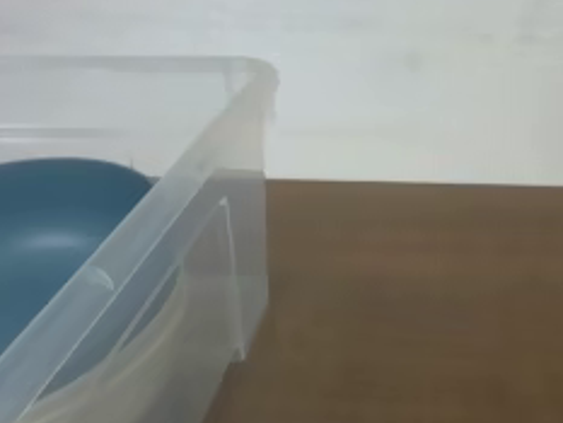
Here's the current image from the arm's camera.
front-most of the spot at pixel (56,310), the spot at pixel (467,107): The spot at pixel (56,310).
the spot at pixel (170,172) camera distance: 30.5cm.
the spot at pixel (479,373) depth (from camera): 39.2cm.
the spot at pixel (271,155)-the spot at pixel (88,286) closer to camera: The spot at pixel (88,286).
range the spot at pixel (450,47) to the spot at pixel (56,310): 41.9cm.
